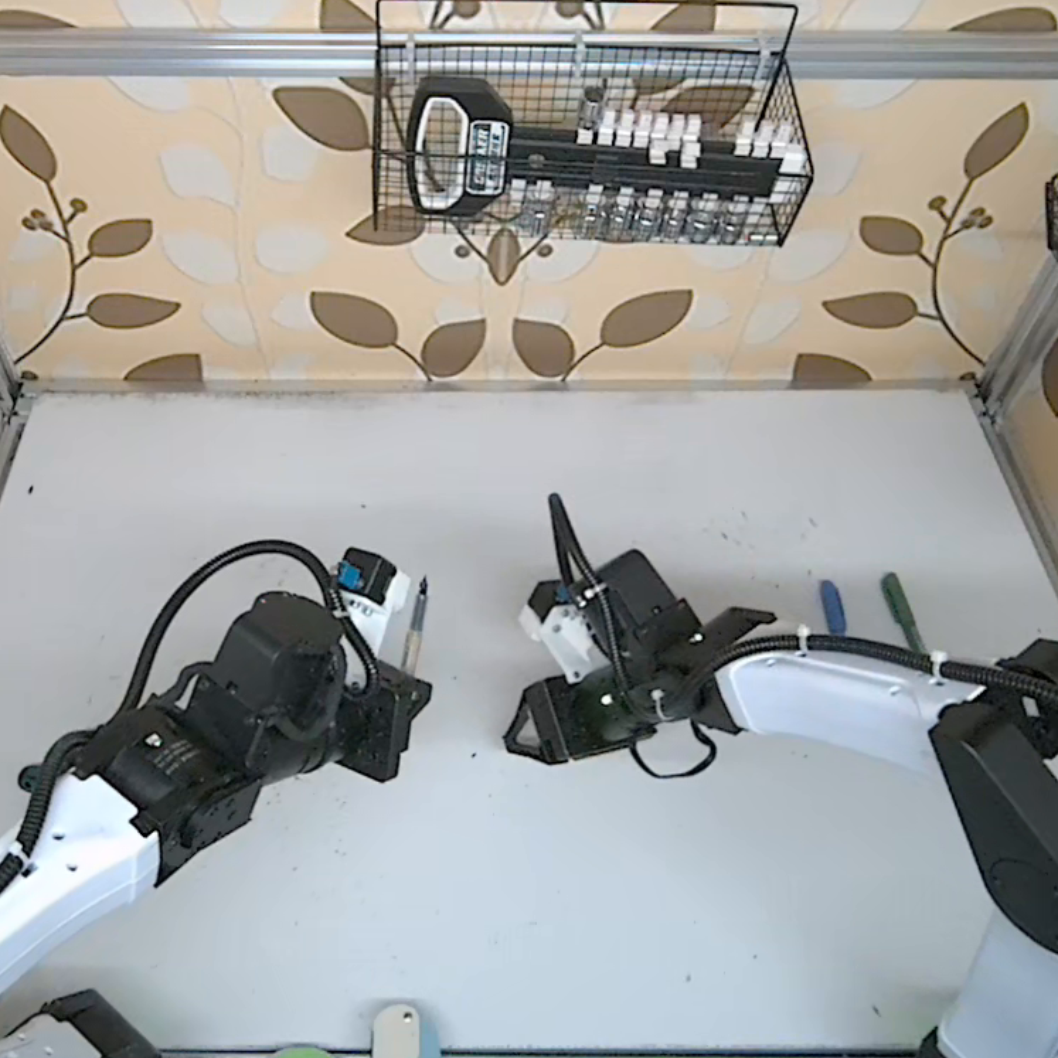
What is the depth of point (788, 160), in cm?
84.1
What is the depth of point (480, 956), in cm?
83.4
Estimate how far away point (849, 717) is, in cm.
58.3
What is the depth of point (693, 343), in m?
1.209
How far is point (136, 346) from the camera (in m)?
1.208
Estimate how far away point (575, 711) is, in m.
0.830
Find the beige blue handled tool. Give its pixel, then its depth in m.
(395, 1030), 0.761 m
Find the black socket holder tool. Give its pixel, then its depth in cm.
(465, 155), 85.3 cm
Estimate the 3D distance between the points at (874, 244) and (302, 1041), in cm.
94.2
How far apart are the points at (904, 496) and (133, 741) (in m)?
0.887
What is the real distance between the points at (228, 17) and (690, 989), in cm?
90.5
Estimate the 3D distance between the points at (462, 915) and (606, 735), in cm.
19.5
